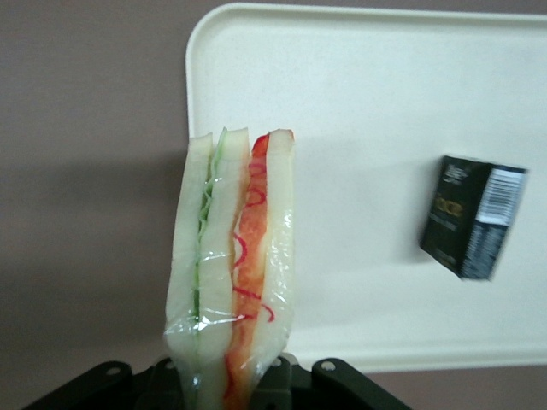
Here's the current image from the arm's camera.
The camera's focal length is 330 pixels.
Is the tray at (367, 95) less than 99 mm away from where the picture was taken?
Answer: No
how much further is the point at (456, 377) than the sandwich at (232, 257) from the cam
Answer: 185 mm
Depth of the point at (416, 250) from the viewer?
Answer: 264 mm
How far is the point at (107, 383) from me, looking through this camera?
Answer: 100 mm
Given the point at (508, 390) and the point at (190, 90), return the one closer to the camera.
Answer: The point at (190, 90)
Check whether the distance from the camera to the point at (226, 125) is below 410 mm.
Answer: Yes
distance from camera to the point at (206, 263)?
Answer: 113 mm
